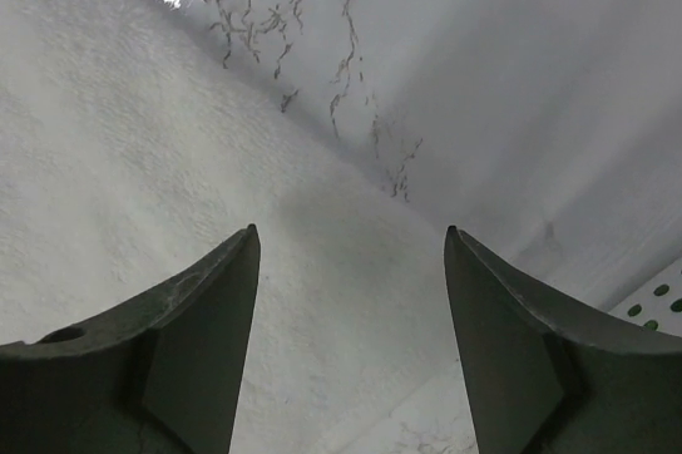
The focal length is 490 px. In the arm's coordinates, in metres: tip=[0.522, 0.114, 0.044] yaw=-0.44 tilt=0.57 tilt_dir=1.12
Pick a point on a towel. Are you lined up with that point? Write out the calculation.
Towel: at (114, 156)
Spot straight below the gripper: (350, 210)
Gap right in the picture ≈ -0.084 m
Gap up in the picture ≈ 0.020 m
Picture right, in the arm's axes = (cos(yaw), sin(yaw)) = (cos(-0.44), sin(-0.44)) = (0.905, -0.426)
Picture up, in the arm's axes = (-sin(yaw), cos(yaw)) = (0.426, 0.905)
Move = gap right · picture right + gap up · picture up = -0.084 · (0.905, -0.426) + 0.020 · (0.426, 0.905) = (-0.068, 0.054) m
New position = tip + move = (0.522, 0.114) + (-0.068, 0.054) = (0.454, 0.168) m
Distance to move = √((-0.068)² + 0.054²) = 0.087 m
Lined up (within 0.02 m)? 0.087 ≥ 0.02, so no
